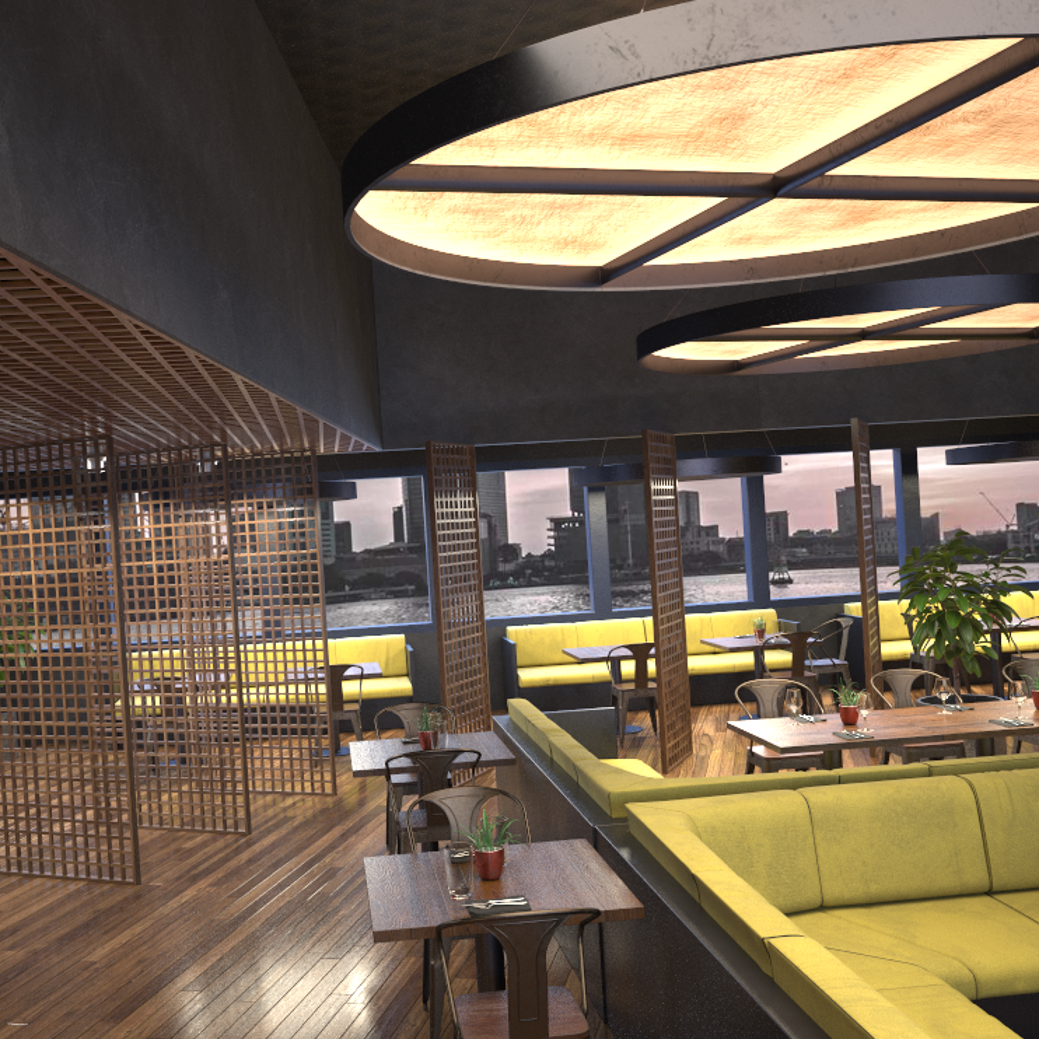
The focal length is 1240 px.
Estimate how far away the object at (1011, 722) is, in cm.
688.8
